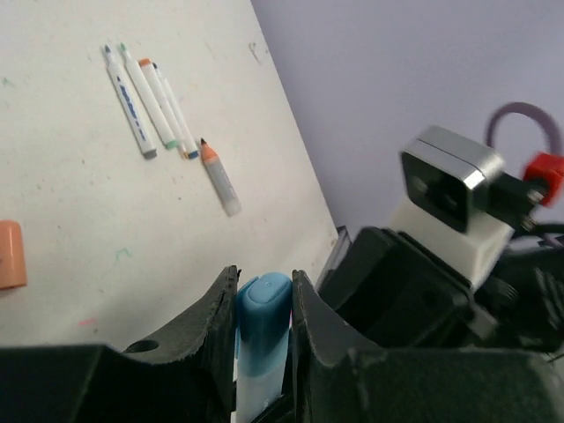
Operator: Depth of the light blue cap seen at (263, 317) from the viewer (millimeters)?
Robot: Approximately 129 mm
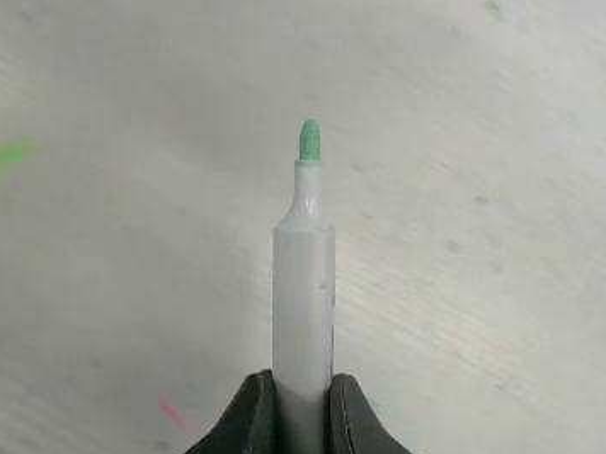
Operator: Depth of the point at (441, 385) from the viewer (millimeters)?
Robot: Approximately 222 mm
